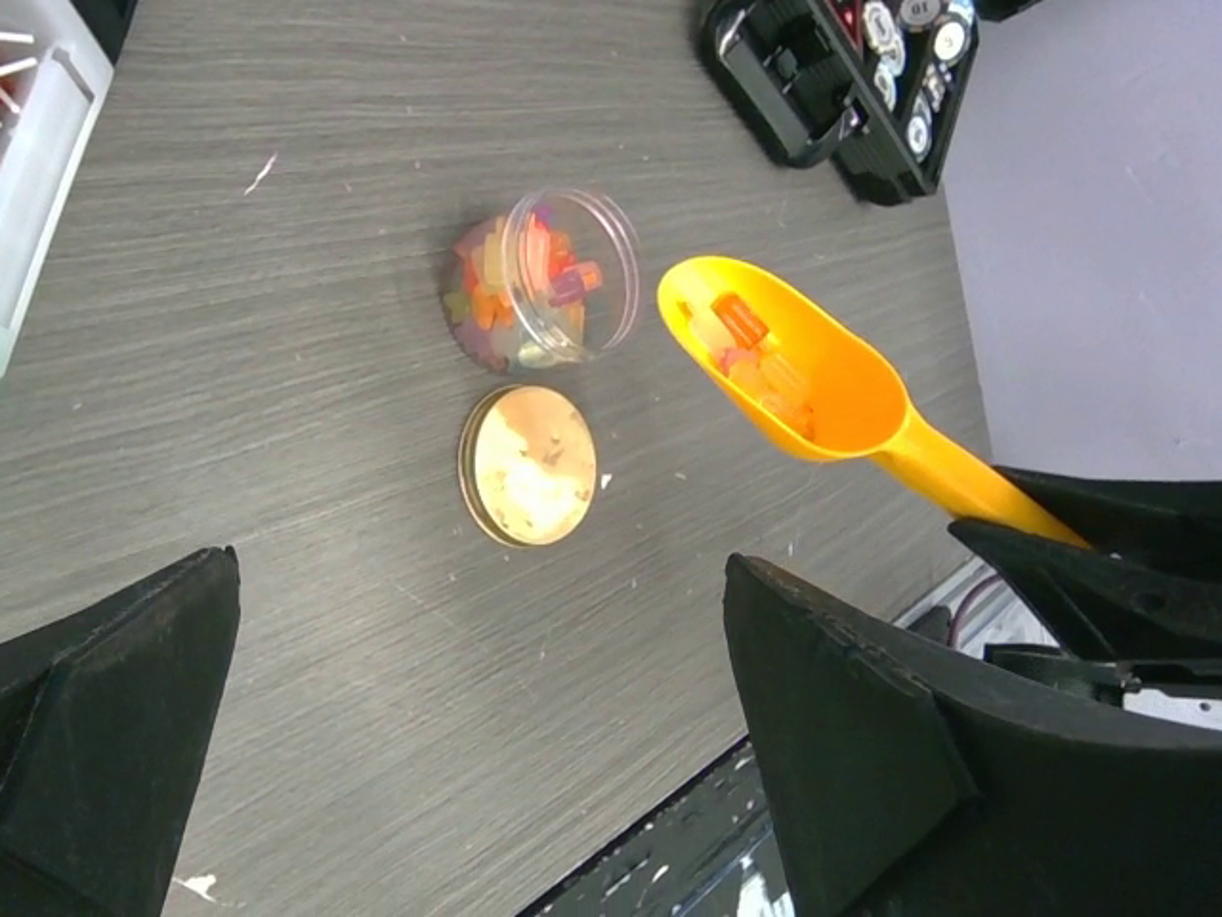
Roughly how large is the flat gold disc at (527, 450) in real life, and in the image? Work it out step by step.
True span ≈ 8.1 cm
Edges: (527, 386), (527, 545)
Span in pixels = 545 - 386 = 159 px
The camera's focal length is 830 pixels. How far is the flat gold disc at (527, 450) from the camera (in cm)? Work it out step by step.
Distance from the camera = focal length * true span / span in pixels = 830 * 8.1 / 159 = 42.3 cm
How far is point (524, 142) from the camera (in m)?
0.450
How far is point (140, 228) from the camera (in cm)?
32.4
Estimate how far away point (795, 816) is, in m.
0.114
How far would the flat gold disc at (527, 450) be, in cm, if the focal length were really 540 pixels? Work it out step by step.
Distance from the camera = focal length * true span / span in pixels = 540 * 8.1 / 159 = 27.5 cm
